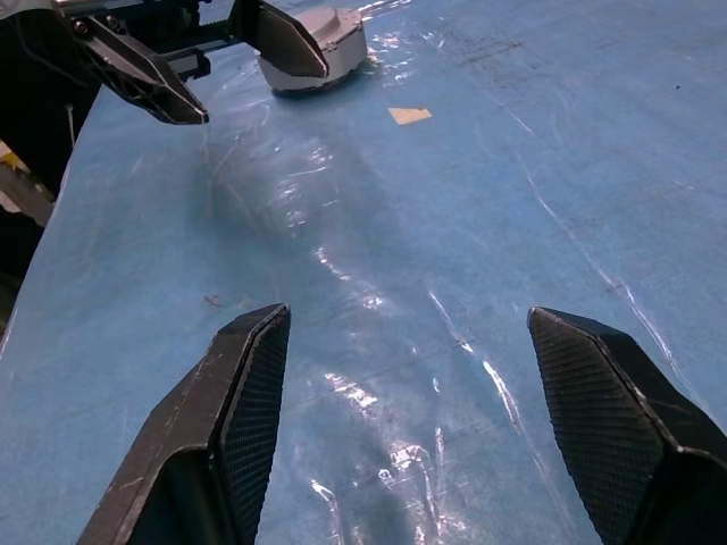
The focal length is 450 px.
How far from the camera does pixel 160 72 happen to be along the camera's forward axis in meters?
0.178

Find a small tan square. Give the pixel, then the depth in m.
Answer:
(409, 115), 0.325 m

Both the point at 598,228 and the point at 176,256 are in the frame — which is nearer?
the point at 598,228

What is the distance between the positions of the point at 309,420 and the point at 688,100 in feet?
0.961

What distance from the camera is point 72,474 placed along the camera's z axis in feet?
0.631

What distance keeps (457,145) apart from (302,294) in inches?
5.67

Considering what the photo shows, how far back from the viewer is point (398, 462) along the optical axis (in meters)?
0.166

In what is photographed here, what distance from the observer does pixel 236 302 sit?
0.781 ft

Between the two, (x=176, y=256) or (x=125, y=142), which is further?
(x=125, y=142)

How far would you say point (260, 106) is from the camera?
0.389m

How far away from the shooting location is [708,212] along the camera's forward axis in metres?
0.213

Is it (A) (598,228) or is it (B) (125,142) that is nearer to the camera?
(A) (598,228)

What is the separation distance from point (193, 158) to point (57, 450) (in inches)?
9.13

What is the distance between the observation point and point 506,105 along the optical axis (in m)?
0.309

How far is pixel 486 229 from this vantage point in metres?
0.235

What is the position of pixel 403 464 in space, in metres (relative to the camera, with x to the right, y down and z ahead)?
(0.016, 0.071, 0.165)

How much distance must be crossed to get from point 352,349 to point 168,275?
0.132 meters

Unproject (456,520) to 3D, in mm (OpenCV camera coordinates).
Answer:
(32, 84, 149)

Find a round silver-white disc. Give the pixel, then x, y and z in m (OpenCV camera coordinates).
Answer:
(349, 48), at (-0.009, -0.178, 0.348)
